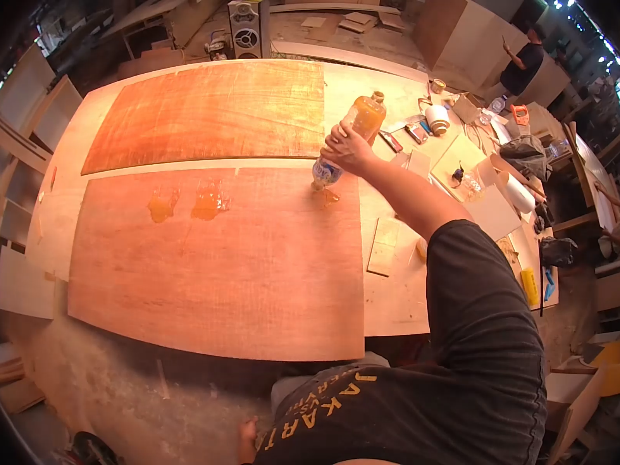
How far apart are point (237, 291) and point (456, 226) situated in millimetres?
587

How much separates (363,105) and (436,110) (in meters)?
0.646

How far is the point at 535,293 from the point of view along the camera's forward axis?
62.9 cm

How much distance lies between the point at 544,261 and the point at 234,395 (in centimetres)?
192.3

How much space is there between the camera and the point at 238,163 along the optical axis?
0.778 metres

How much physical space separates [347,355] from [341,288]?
0.202m

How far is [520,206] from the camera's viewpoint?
72.4cm

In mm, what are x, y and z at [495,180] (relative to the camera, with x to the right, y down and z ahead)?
(761, -220, 748)

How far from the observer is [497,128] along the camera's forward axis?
0.939 meters

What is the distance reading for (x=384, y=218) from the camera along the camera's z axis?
29.65 inches

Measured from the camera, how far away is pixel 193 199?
2.372ft

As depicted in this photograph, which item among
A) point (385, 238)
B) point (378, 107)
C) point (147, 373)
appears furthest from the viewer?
point (147, 373)

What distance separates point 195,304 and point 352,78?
113.6cm

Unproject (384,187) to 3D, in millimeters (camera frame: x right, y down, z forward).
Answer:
(137, -83, 423)

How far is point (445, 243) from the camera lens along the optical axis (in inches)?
10.50

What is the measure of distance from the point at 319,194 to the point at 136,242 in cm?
65.6

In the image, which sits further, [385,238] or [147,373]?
[147,373]

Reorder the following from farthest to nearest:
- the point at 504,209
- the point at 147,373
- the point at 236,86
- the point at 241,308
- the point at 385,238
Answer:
the point at 147,373
the point at 236,86
the point at 385,238
the point at 241,308
the point at 504,209

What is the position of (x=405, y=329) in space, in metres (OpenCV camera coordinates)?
(0.301, 0.311, 0.676)

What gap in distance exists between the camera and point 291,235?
713mm

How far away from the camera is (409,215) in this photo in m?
0.358

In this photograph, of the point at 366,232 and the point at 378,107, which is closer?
the point at 378,107

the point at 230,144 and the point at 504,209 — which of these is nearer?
the point at 504,209
